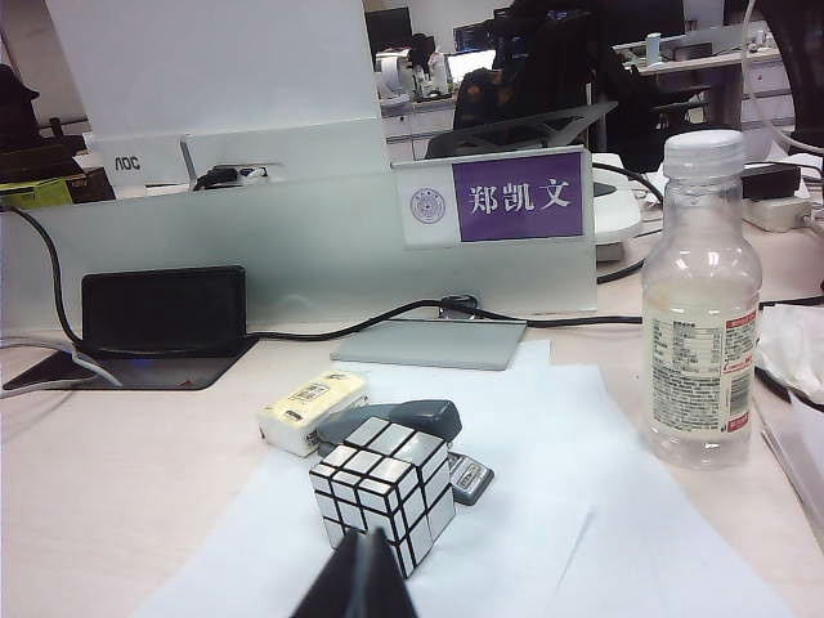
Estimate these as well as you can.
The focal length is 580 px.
Input: Please estimate the real-world length of the bottle at x=702, y=303, taking its longest visible dimension. I need it in mm. Digits only.
Output: 205
Input: Length of the straight line joining the stapler at x=430, y=415 and the silver cube at x=383, y=489, in mm? Digits only.
Output: 74
Input: Quick one: depth of the silver cube at x=383, y=489, in mm? Digits only.
Output: 307
Input: Let me know the depth of the stapler at x=430, y=415. I need it in mm. Digits only.
Output: 371
